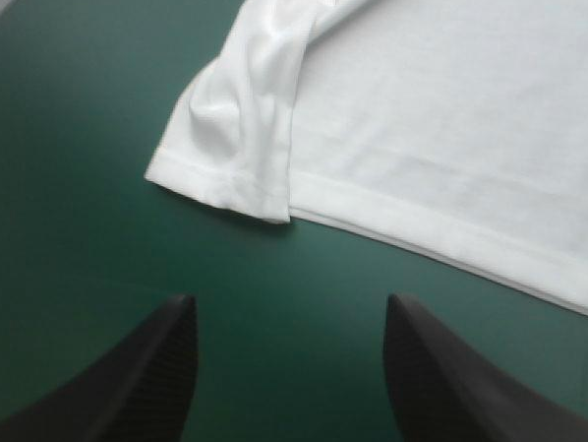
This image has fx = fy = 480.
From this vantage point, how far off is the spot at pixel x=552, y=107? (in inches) 9.5 in.
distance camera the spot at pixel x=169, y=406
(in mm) 99 mm.
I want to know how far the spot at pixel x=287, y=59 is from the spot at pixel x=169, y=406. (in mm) 217 mm.
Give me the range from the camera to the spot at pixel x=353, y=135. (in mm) 266 mm.
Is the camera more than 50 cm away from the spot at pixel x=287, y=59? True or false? False.
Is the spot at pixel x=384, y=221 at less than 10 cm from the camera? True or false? False.
